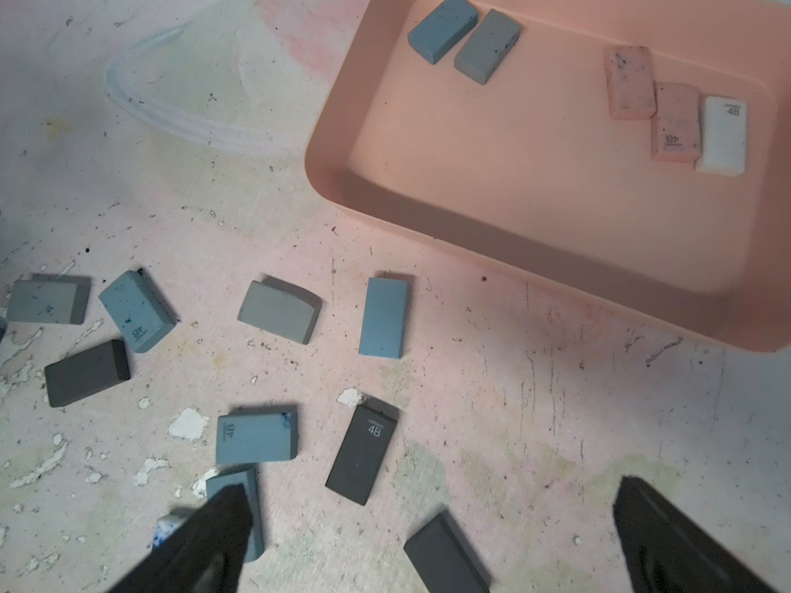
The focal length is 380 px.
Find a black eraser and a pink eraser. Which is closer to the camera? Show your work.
Black eraser: at (363, 449), depth ≈ 21.7 cm
Pink eraser: at (630, 78), depth ≈ 25.1 cm
Comparison: 21.7 < 25.1
Answer: black eraser
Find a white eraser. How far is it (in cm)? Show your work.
Location: (724, 116)
Endpoints: (719, 174), (727, 97)
Span in the image = sqrt((727 - 719)^2 + (174 - 97)^2) = 77 px
Real span ≈ 4.8 cm
Depth = focal length * real span / span in the image = 380 * 4.8 / 77 = 23.7 cm
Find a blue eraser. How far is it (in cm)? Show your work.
Location: (449, 22)
Endpoints: (417, 52), (468, 3)
Span in the image = sqrt((468 - 417)^2 + (52 - 3)^2) = 71 px
Real span ≈ 5.0 cm
Depth = focal length * real span / span in the image = 380 * 5.0 / 71 = 26.8 cm
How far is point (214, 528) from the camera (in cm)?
8.0
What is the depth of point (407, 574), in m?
0.21
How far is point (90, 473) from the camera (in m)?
0.23
